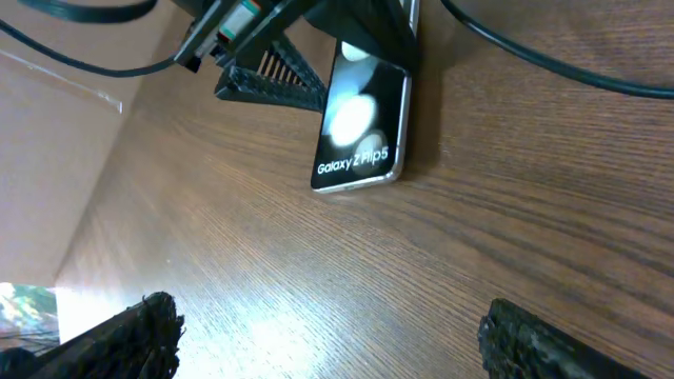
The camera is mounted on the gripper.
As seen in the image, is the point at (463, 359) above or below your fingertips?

below

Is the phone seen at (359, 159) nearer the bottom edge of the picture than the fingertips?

no

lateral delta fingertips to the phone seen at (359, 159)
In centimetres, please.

right by 1.4 cm

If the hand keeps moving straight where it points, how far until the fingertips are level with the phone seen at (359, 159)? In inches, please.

4.7 in

